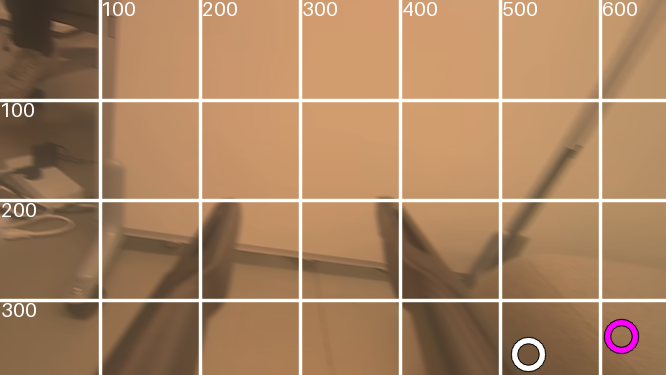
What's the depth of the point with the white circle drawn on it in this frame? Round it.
~0.54 m
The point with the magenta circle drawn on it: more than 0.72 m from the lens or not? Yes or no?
no
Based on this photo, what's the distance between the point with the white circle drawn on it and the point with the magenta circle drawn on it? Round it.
~0.12 m
